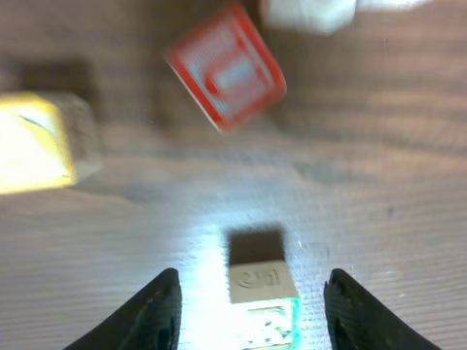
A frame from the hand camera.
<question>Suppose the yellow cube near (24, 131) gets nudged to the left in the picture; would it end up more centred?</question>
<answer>no</answer>
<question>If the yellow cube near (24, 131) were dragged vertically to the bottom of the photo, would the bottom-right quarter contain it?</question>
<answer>no</answer>
